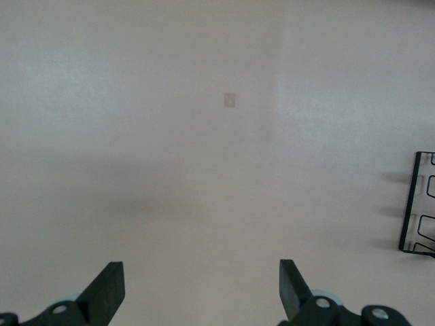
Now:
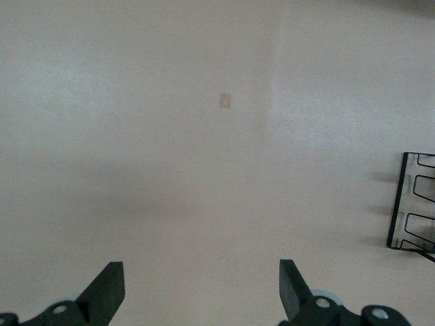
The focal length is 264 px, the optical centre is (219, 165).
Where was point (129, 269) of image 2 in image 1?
[131, 271]
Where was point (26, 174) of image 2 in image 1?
[29, 176]
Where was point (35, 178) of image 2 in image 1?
[38, 181]
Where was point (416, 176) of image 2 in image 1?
[430, 177]
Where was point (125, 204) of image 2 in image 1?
[129, 206]
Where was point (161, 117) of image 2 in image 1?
[164, 118]
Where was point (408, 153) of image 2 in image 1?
[421, 153]
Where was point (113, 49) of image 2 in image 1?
[115, 49]
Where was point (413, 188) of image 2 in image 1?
[427, 189]
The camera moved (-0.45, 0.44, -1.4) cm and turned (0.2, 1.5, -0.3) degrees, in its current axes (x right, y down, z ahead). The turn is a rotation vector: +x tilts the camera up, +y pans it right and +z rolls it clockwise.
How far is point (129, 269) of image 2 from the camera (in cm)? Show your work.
In image 1: (131, 271)
Lens distortion: small
With the camera's turn undone = (131, 271) rotated by (-0.2, -1.5, 0.3) degrees = (123, 273)
Parallax in x = 123 - 129 = -6 px, too small to triangulate
Estimated depth ≈ 61.2 cm
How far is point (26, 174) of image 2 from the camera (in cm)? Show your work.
In image 1: (29, 176)
Lens distortion: small
With the camera's turn undone = (29, 176) rotated by (-0.2, -1.5, 0.3) degrees = (18, 176)
Parallax in x = 18 - 26 = -8 px, too small to triangulate
Estimated depth ≈ 58.6 cm
